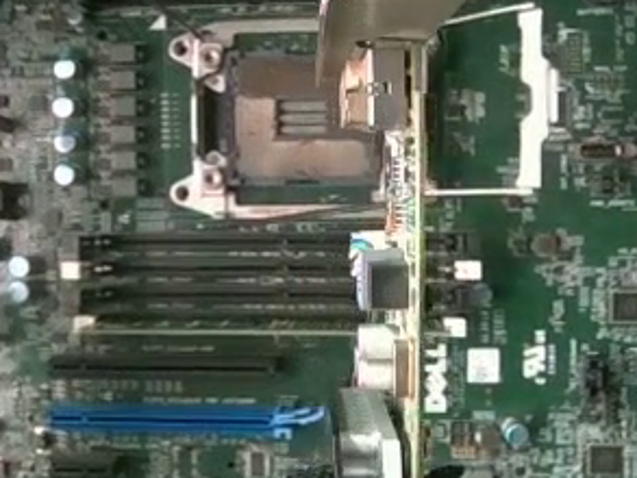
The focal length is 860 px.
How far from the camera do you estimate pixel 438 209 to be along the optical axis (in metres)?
0.326

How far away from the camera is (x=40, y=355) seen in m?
0.344

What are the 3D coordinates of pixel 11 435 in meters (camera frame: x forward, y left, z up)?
(0.347, 0.124, -0.080)

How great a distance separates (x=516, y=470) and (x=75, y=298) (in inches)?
7.22

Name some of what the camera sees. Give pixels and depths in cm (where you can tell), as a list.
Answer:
- gpu (388, 366)
- CPU socket (268, 114): 32.8 cm

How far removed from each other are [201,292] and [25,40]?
0.122 m

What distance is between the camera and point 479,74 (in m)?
0.322

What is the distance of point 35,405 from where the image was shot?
345 millimetres

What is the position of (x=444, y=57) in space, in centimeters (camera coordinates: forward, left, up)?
(32.3, -4.8, 6.9)

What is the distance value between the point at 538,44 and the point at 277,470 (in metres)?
0.186

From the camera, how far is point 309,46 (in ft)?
1.072

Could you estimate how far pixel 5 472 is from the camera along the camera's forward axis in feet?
1.136

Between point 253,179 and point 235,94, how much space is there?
0.033m

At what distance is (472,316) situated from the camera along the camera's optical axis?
32.4 centimetres

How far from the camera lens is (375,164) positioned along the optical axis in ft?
1.063
